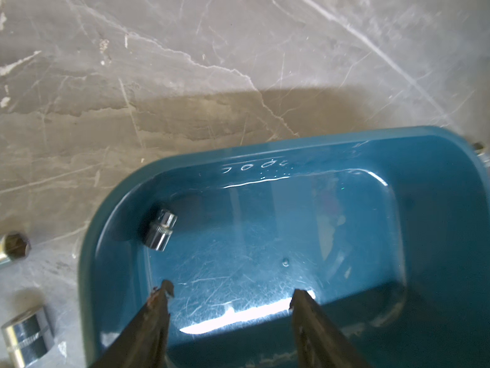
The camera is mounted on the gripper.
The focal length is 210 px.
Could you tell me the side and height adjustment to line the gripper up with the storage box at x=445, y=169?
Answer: Right by 5.9 inches and up by 1.2 inches
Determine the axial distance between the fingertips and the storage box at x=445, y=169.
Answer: About 2.7 inches
